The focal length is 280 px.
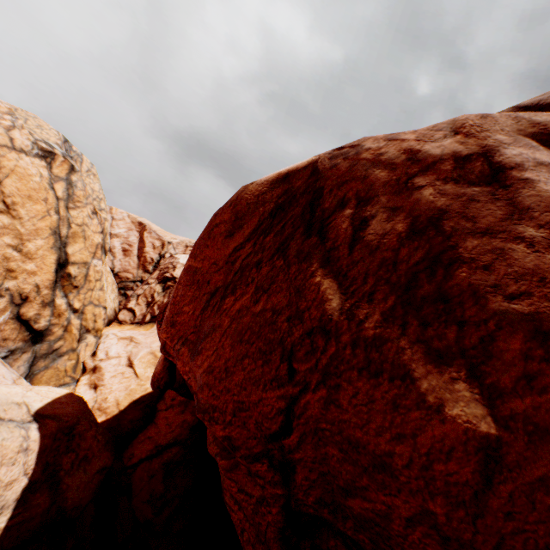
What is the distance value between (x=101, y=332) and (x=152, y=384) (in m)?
11.6

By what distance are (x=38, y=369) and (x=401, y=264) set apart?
82.3ft

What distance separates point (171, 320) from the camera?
8.09 meters

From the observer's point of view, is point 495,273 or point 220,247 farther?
point 220,247

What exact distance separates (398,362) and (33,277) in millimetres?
22792

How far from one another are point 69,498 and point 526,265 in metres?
11.8

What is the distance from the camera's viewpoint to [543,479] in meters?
2.94

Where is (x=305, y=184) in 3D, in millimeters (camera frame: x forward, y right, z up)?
(6180, 686, 2037)

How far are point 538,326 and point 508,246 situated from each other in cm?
112

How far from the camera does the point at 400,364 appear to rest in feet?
12.2

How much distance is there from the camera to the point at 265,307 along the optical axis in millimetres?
5336

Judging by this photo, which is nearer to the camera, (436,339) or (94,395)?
(436,339)

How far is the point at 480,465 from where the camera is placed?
10.2 feet

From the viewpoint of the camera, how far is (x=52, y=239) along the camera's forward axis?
63.5 ft

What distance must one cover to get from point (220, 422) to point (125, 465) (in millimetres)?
19468

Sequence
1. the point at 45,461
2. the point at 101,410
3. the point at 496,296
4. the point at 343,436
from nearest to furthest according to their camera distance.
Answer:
the point at 496,296
the point at 343,436
the point at 45,461
the point at 101,410

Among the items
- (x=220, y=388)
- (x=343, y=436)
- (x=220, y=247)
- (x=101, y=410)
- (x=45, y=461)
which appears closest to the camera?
(x=343, y=436)

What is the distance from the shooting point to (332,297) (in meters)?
4.57

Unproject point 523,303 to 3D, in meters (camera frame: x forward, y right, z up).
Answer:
(3.36, 3.04, -0.35)

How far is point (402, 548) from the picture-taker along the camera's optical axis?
11.8ft

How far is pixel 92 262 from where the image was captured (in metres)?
23.2

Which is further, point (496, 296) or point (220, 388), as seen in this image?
point (220, 388)

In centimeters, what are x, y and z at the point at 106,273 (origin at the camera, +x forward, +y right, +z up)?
(3416, -2087, 16)
